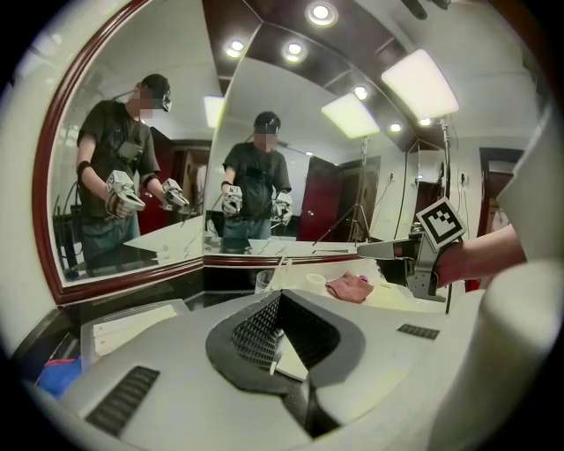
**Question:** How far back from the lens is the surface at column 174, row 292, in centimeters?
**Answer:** 28.2 cm

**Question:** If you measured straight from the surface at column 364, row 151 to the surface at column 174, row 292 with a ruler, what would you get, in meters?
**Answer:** 1.437 m

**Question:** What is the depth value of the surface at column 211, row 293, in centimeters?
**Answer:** 37.6 cm

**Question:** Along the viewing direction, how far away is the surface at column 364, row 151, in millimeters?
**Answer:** 925 mm

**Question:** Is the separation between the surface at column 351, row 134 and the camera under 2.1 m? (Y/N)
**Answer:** Y

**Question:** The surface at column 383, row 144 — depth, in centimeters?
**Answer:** 131.2 cm

